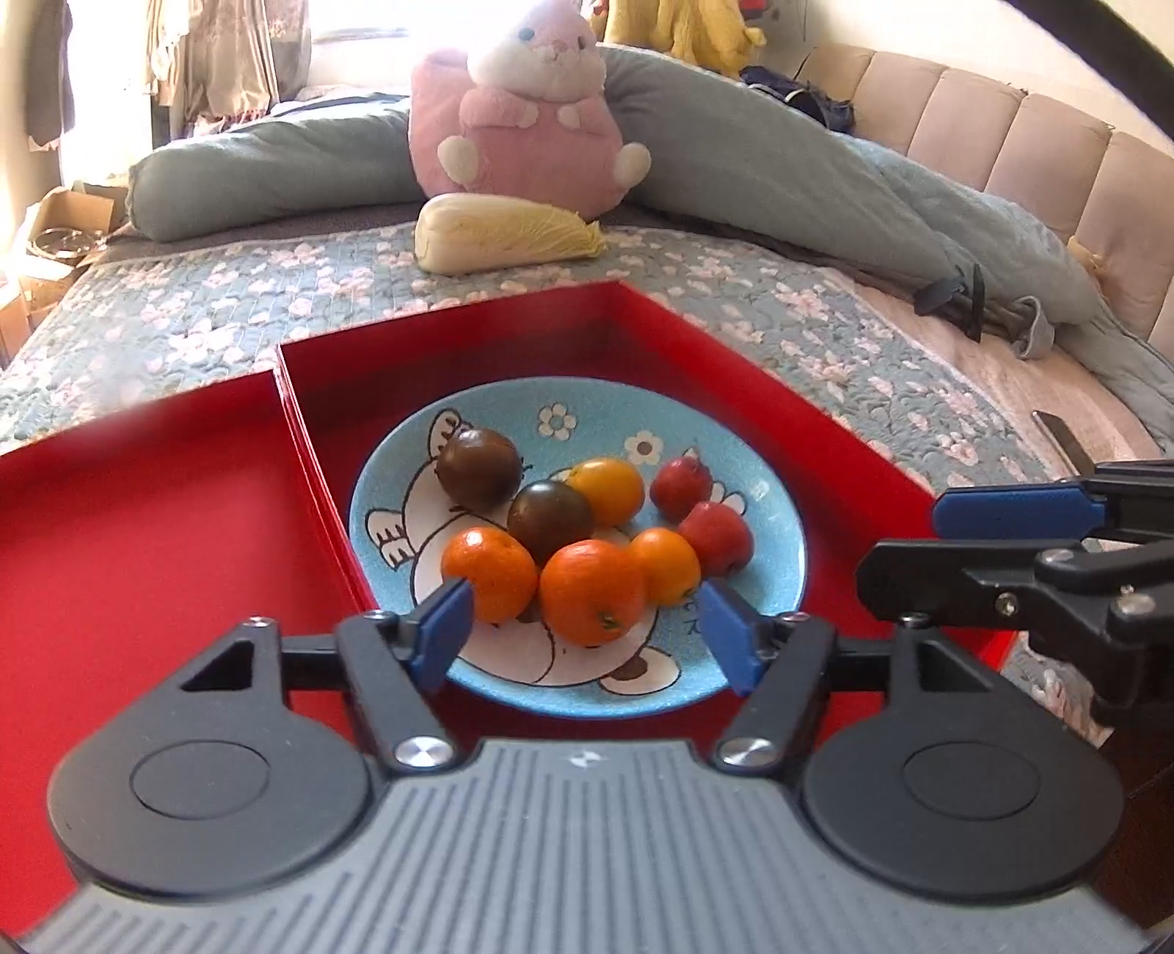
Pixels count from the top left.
### If a robot misplaced the tangerine near x=499, y=568 onto the red fruit near x=715, y=531's location, which direction in the image fixes it, right or left?
left

### To swap the dark fruit near x=478, y=465 and the red fruit near x=715, y=531, which way should someone at the camera slide the red fruit near x=715, y=531, left or right?
left

